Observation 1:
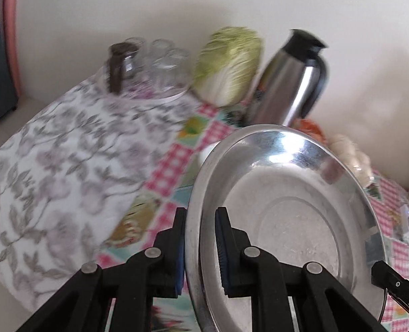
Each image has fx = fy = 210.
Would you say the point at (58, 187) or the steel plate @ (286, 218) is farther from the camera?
point at (58, 187)
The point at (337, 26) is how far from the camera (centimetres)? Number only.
38.4
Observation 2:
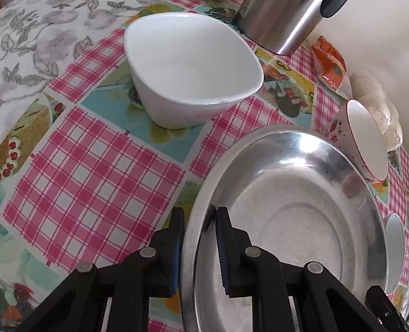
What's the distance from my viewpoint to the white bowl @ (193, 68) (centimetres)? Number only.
21.4
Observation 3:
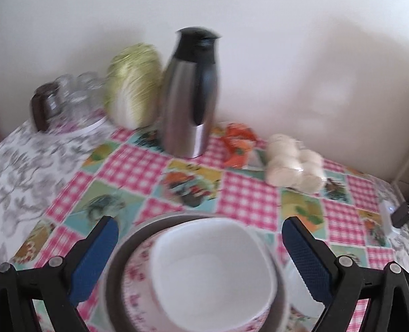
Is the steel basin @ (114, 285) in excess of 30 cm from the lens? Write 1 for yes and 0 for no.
0
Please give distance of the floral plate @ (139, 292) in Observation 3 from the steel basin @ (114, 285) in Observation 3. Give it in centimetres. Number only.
3.3
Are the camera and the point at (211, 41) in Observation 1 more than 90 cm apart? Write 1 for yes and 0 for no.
0
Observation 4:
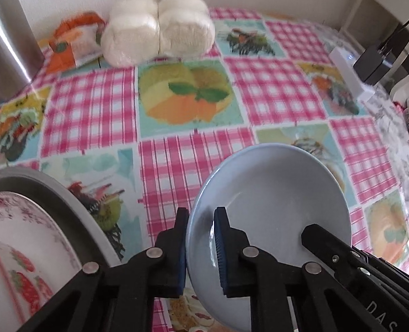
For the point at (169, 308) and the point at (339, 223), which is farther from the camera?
point at (169, 308)
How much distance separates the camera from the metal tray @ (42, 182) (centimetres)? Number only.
11.6
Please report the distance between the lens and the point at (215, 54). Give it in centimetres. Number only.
26.7
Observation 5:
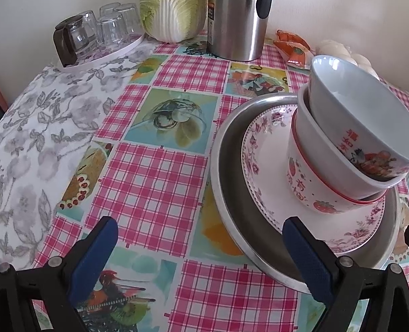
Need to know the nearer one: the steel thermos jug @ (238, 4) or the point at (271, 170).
point at (271, 170)
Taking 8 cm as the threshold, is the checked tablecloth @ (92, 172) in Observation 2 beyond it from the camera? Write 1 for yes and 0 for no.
1
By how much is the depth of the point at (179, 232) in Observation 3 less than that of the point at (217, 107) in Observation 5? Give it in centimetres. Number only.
11.3
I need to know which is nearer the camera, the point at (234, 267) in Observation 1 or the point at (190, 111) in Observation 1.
point at (234, 267) in Observation 1
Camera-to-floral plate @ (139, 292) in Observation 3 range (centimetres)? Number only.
20.6
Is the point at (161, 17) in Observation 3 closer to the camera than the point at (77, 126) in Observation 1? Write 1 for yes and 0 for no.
0
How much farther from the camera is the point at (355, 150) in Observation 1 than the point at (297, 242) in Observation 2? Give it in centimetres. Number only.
32.7
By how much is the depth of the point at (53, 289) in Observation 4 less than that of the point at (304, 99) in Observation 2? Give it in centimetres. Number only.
15.3
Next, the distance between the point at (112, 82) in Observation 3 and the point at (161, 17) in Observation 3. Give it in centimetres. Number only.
23.6
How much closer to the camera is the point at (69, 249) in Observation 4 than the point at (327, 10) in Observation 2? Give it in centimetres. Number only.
5.5
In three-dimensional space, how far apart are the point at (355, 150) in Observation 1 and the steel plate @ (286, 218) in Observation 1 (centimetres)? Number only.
48.9
